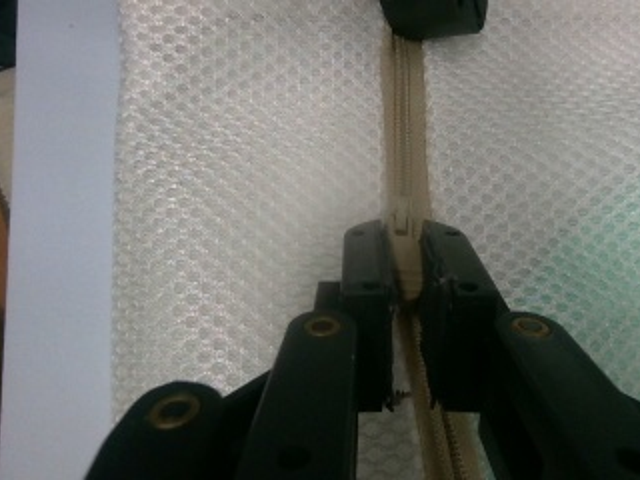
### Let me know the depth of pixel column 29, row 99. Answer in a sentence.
Along the camera's viewing axis, pixel column 29, row 99 is 12.6cm out.

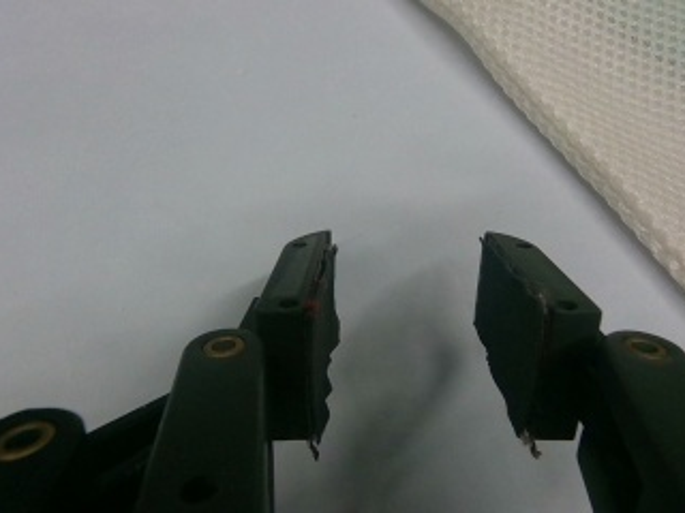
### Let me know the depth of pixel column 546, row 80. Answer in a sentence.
Along the camera's viewing axis, pixel column 546, row 80 is 15.3cm out.

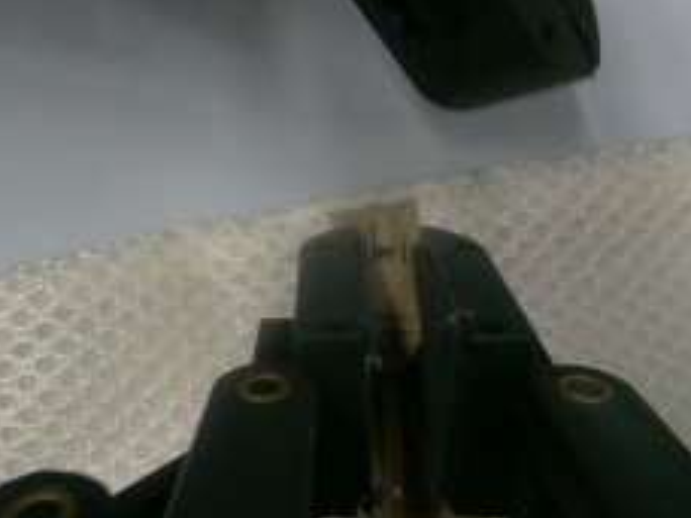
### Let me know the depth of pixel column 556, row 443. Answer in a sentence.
Along the camera's viewing axis, pixel column 556, row 443 is 6.3cm out.

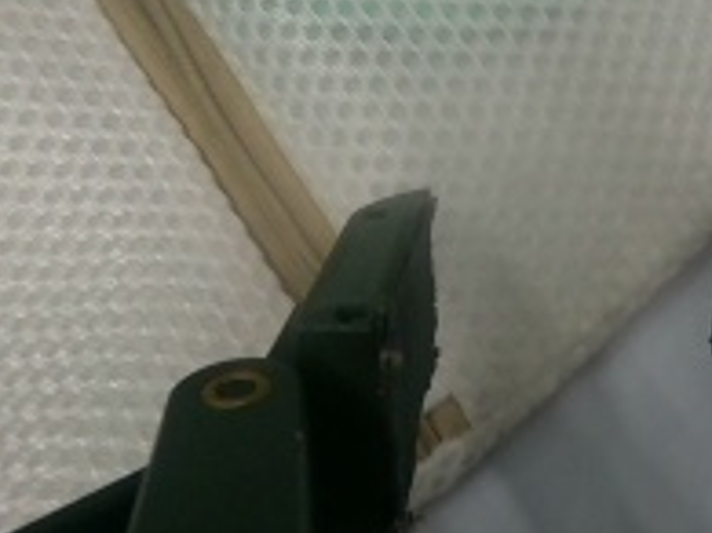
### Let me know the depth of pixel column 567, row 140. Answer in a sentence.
Along the camera's viewing axis, pixel column 567, row 140 is 13.1cm out.

